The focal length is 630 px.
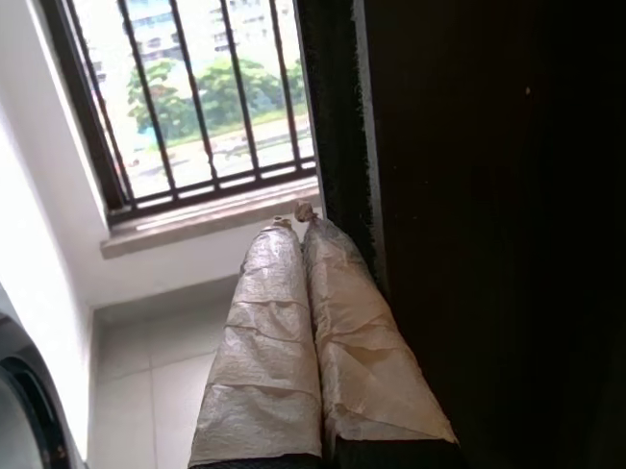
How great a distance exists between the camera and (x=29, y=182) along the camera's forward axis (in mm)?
1671

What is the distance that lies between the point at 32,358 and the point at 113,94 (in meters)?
1.10

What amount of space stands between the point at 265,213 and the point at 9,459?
4.277ft

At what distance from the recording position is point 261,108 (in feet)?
6.99

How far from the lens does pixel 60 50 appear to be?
1.76 meters

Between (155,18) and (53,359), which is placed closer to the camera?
(53,359)

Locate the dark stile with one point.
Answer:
(494,209)

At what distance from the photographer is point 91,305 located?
2023 mm

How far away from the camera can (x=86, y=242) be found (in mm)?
1924

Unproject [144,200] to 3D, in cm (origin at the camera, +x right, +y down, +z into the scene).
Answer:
(-57.5, -11.5, 210.6)

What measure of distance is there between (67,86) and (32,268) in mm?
628

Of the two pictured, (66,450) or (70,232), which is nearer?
(66,450)

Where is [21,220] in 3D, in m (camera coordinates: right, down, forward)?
(-0.721, -0.035, 1.488)

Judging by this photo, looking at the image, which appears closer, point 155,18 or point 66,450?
point 66,450

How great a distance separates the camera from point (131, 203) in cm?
208.5

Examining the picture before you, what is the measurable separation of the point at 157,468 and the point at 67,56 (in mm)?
1179

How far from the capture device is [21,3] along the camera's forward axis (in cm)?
160.2

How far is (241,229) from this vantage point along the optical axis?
6.948 feet
